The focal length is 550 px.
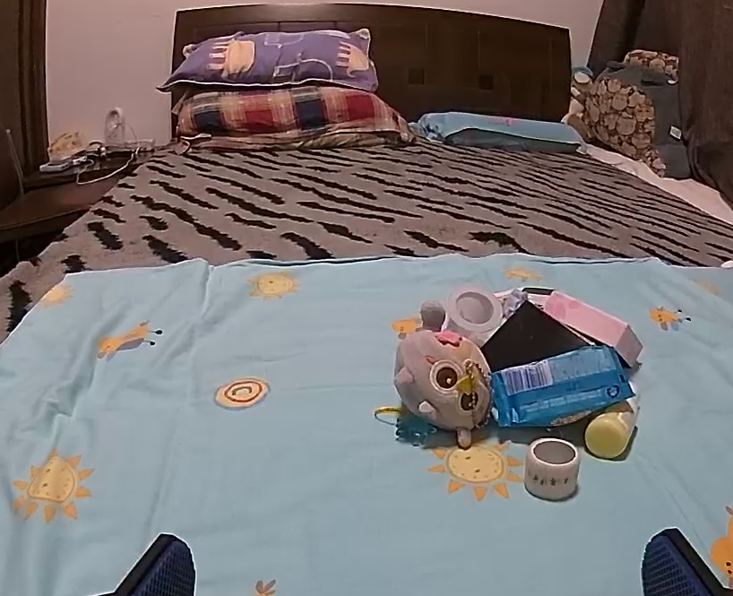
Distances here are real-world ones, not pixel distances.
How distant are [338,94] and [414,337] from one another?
4.400 ft

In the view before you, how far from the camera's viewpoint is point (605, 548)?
0.27 m

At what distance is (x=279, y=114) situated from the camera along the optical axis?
60.49 inches

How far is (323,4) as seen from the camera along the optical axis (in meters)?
1.81

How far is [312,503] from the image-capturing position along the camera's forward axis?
307 millimetres

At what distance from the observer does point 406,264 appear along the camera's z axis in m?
0.67

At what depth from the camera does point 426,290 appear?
0.60 meters

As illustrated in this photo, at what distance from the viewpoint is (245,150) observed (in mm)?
1547

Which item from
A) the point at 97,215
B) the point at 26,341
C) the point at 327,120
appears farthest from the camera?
the point at 327,120

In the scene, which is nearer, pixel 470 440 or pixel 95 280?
pixel 470 440

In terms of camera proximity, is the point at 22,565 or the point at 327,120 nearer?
the point at 22,565

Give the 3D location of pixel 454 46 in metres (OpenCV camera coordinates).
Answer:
(0.301, -0.945, 1.885)

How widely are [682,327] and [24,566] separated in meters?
0.62

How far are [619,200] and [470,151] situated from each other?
52.0cm

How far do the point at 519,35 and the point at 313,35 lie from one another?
0.81m

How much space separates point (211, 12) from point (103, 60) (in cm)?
43.9

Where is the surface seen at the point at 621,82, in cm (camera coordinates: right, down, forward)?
(87.4, -80.0, 171.7)

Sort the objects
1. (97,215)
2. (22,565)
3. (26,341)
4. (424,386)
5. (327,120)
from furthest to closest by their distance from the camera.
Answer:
(327,120) > (97,215) > (26,341) > (424,386) > (22,565)

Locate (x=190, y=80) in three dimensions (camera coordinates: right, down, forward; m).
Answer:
(-0.527, -0.657, 1.498)

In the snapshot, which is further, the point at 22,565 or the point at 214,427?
the point at 214,427

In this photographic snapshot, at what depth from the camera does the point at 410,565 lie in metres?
0.26

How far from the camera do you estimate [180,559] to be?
9.9 cm

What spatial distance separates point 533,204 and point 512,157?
25.33 inches
